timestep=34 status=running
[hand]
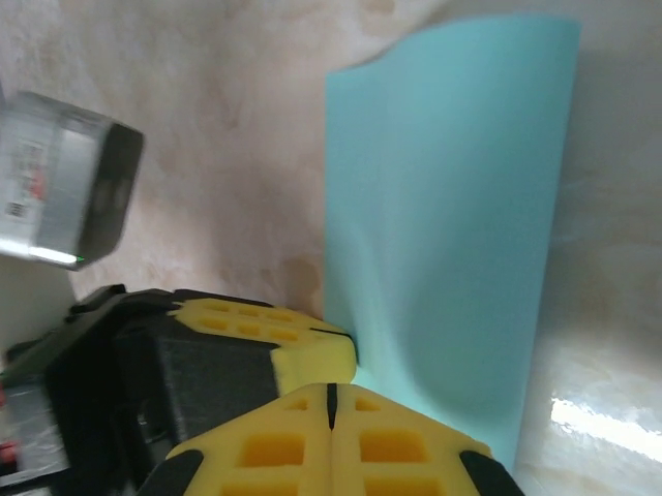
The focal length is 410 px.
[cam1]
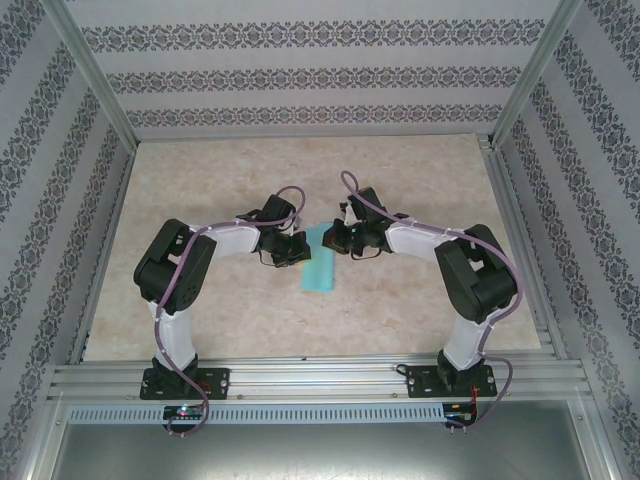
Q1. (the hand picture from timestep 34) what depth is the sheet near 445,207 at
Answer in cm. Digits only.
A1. 11.4

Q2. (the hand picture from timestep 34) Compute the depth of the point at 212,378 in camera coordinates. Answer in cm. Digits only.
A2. 11.9

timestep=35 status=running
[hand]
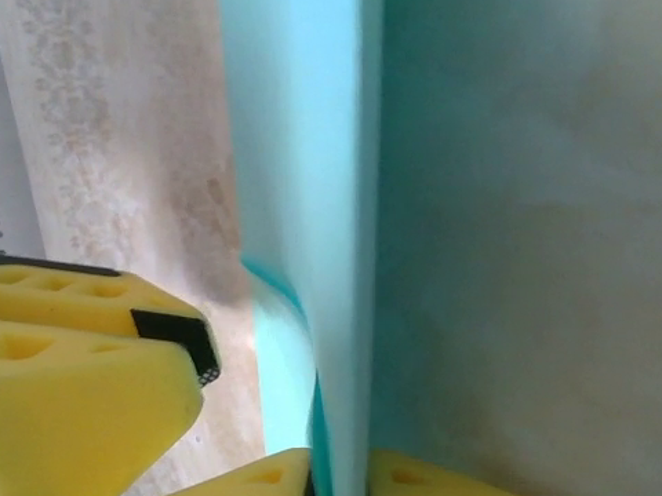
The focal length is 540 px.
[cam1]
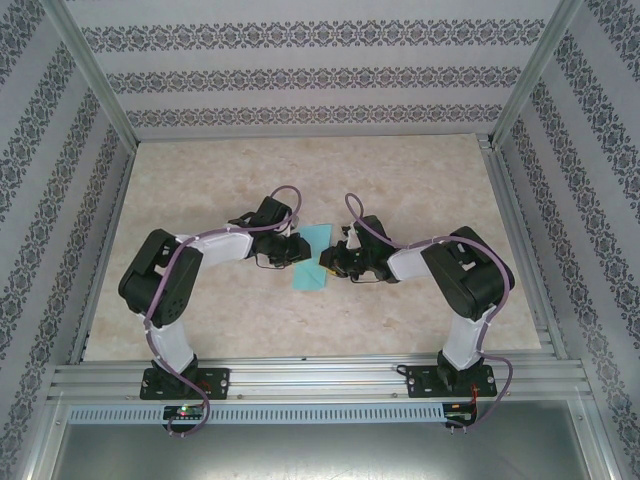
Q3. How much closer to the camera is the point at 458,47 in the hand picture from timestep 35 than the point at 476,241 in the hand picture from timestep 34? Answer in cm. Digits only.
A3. 3.7

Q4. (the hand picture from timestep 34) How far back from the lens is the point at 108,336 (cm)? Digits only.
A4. 12.3

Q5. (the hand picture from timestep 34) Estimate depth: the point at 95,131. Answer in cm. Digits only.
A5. 10.2

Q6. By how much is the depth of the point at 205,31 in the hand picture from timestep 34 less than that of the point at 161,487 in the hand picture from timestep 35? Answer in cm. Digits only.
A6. 13.1

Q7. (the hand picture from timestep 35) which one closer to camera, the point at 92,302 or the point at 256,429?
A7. point at 92,302

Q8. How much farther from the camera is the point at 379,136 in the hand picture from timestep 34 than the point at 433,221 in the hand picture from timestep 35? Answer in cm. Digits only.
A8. 4.5

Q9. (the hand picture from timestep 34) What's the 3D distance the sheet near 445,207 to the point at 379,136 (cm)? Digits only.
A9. 3.3

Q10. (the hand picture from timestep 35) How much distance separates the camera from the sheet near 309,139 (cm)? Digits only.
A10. 10.1

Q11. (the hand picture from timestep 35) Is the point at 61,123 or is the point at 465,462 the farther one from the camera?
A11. point at 61,123

